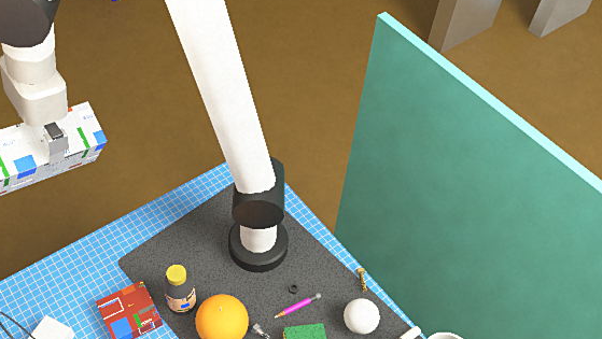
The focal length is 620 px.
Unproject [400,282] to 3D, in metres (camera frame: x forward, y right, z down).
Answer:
(1.654, 0.261, 0.300)

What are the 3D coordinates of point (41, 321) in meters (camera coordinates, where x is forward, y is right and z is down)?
(0.953, -0.415, 0.243)

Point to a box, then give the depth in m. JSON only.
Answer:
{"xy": [129, 313], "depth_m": 0.972}

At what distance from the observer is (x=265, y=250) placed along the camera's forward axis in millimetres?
1052

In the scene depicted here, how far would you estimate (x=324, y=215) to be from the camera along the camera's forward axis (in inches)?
76.87

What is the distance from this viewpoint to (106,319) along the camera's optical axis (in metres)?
0.963

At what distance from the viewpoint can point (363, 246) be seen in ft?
5.687

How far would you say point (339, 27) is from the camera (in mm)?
2519

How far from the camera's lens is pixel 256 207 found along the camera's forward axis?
0.922 meters

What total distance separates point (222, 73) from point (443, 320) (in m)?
1.060

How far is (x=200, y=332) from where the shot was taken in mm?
938

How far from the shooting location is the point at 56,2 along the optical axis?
68.9 cm

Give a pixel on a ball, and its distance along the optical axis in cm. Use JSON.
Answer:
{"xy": [361, 316], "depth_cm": 97.1}
